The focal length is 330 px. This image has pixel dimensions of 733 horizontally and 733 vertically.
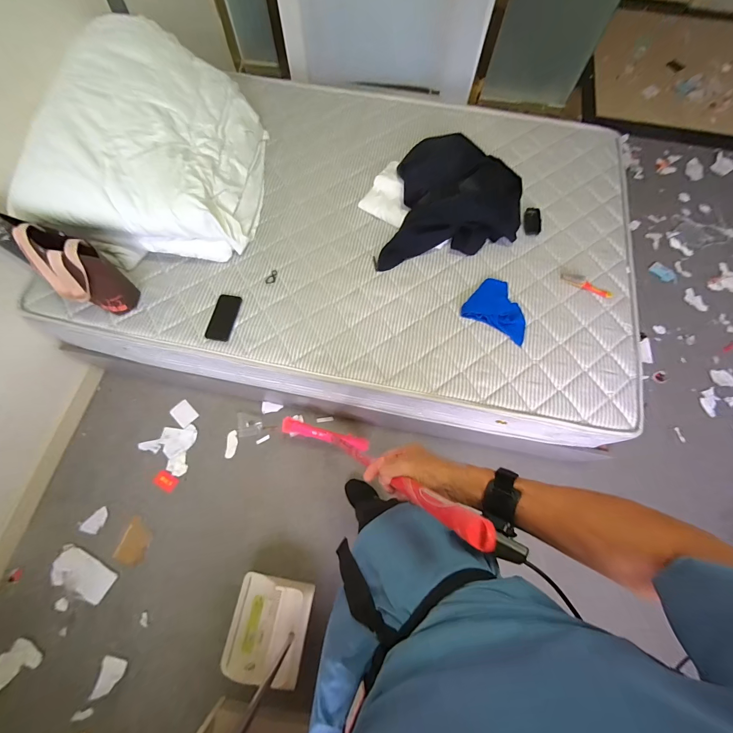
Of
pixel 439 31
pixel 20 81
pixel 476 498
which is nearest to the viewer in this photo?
pixel 476 498

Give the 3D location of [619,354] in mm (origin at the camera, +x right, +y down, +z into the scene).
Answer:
(784, -35, 1023)

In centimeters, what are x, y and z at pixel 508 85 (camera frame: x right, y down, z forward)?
(79.9, -158.0, 187.3)

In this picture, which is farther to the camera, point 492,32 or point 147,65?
point 492,32

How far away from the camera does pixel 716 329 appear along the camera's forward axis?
1.521 meters

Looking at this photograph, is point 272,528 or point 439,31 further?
point 439,31

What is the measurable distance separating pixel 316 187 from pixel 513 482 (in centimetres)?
125.9

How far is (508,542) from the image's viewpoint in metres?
0.370

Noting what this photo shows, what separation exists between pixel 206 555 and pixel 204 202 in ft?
4.081

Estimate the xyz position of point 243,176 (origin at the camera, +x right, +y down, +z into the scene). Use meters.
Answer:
(-0.432, -0.667, 1.169)

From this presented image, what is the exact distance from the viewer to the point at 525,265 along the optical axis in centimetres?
114.7

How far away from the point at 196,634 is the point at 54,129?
164.5cm

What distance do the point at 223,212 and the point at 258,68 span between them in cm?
148.5

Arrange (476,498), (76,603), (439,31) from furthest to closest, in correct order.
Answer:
(439,31) → (76,603) → (476,498)

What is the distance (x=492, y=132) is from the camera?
1.316m

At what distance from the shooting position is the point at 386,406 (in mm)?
1113

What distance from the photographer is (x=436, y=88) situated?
1.863 m

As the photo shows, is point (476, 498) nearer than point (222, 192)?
Yes

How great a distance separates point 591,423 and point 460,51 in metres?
1.919

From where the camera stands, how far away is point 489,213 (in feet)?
3.735

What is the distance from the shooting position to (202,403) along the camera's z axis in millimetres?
1378

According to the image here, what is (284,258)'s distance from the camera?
1.145 metres

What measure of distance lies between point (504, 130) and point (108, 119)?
1368 millimetres
